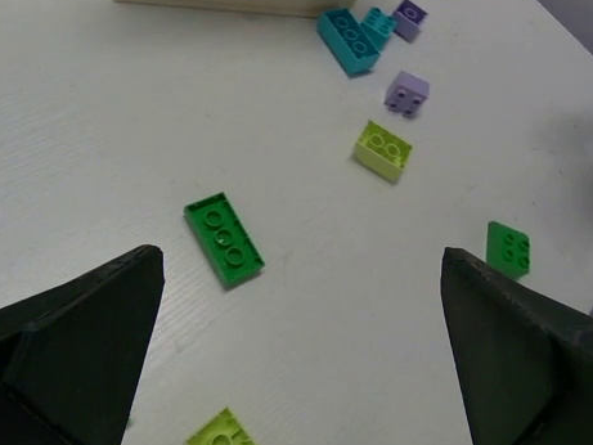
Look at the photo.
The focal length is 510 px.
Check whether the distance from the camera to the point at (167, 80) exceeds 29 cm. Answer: yes
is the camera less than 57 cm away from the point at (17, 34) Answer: yes
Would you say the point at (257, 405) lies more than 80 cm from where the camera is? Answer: no
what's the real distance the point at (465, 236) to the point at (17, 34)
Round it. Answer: 40 cm
